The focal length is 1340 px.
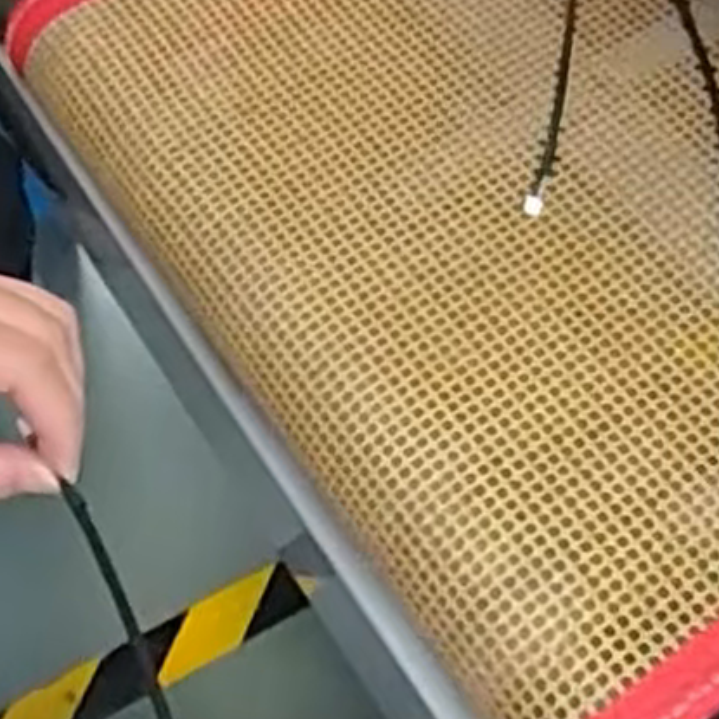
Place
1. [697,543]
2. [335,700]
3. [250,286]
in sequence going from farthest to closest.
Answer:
[335,700], [250,286], [697,543]

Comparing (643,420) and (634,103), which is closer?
(643,420)

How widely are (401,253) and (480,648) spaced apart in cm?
15.4

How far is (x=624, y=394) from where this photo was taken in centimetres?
46.6

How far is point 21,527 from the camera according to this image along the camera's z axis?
3.505ft

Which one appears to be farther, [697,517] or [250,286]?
[250,286]

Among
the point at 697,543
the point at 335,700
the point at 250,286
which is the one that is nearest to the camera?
the point at 697,543

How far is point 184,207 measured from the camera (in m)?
0.535

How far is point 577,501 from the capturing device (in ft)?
1.475

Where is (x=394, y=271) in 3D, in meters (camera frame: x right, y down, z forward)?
(0.013, -0.034, 0.508)

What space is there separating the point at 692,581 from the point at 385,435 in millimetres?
116

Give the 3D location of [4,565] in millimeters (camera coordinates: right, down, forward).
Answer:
(-278, 160, 1066)

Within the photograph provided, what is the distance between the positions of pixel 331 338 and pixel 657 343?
4.66 inches

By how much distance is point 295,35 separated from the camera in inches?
21.93

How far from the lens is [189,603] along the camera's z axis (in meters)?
1.047

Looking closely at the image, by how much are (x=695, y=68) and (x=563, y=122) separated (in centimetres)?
6.1

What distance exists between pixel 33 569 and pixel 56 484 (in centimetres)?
70.5

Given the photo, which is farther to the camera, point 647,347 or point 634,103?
point 634,103

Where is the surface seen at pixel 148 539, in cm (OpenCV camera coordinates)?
(-16.3, 13.8, 105.0)

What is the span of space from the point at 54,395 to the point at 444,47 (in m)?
0.253

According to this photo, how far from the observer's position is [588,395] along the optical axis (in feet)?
1.538

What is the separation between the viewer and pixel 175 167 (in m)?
0.542

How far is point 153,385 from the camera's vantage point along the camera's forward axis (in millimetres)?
1027
